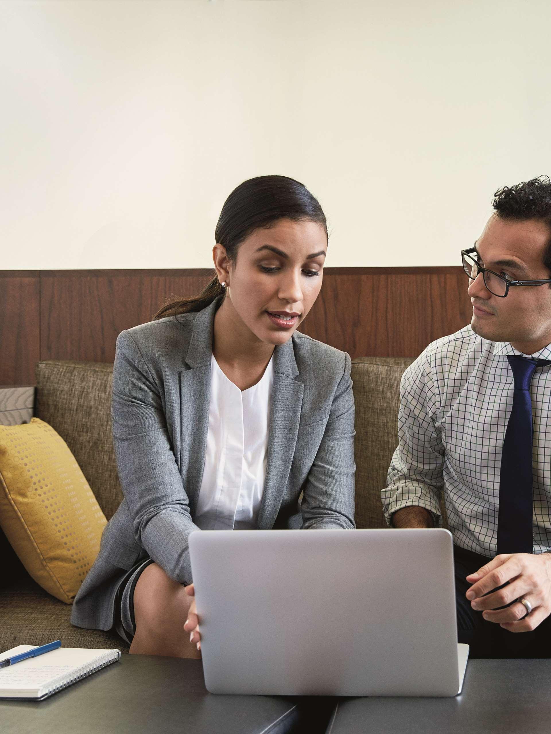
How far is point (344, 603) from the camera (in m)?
0.951
